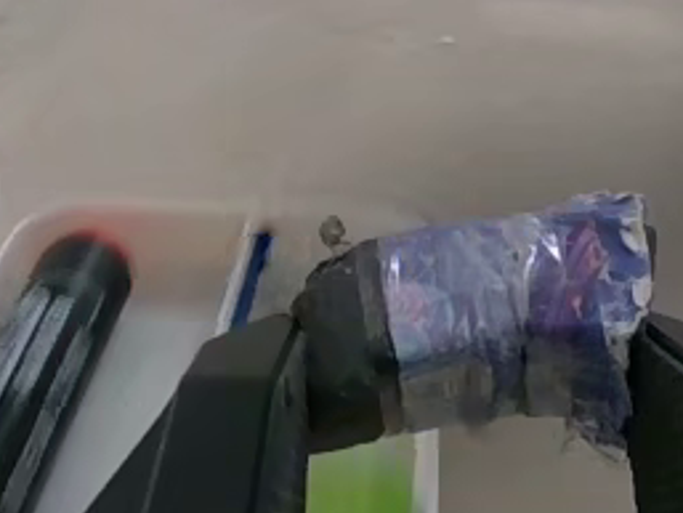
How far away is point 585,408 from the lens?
98mm

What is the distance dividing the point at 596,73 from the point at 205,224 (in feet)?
0.448

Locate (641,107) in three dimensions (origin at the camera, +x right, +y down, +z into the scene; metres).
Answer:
(0.083, -0.041, 0.288)

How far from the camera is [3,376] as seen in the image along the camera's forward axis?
0.183m

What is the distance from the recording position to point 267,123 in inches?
11.17

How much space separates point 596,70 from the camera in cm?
30.5

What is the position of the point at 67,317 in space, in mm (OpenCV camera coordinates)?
(-50, 11, 197)

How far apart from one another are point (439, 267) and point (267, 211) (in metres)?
0.131

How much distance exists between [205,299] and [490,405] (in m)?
0.130

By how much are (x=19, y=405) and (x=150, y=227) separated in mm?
60

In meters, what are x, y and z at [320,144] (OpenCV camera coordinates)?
(-0.005, -0.029, 0.274)

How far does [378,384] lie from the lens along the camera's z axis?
0.330 ft

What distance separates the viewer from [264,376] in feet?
0.275

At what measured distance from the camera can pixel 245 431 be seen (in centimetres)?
7.6

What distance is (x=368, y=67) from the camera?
309 mm

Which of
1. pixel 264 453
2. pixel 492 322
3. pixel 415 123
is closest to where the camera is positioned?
pixel 264 453

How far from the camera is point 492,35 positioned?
324mm

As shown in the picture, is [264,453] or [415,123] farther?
[415,123]

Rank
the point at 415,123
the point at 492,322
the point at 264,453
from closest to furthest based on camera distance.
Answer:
1. the point at 264,453
2. the point at 492,322
3. the point at 415,123

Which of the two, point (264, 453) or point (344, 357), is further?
point (344, 357)

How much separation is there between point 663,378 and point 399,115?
0.671 feet

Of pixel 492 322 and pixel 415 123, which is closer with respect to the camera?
pixel 492 322
